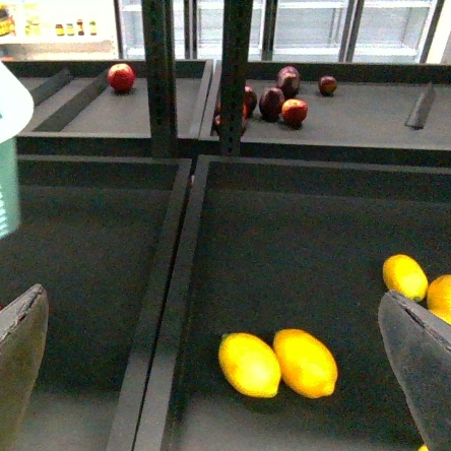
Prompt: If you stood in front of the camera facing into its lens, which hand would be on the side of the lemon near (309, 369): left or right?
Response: left

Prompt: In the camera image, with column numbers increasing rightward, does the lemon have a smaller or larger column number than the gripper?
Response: larger

